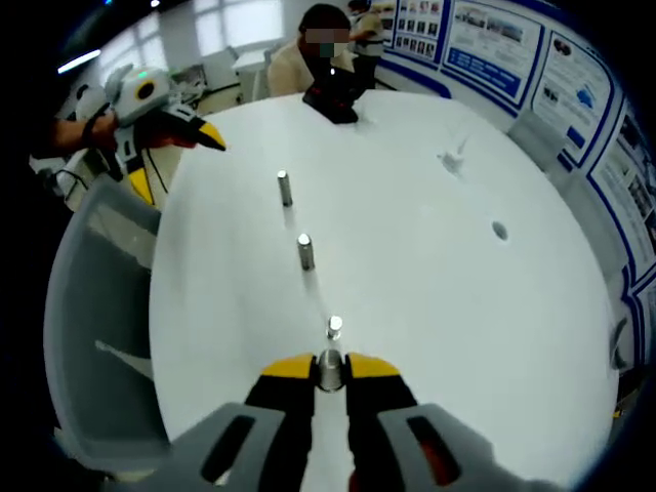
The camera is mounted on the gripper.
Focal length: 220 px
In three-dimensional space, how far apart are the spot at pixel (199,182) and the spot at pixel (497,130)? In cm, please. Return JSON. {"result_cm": 108.2}
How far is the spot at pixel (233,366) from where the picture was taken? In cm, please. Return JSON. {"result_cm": 19.9}
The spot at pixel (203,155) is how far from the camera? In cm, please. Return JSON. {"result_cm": 39.8}
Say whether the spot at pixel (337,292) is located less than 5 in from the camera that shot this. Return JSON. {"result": false}
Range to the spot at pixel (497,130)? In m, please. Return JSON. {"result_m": 0.603}
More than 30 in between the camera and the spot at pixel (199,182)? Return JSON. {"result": false}
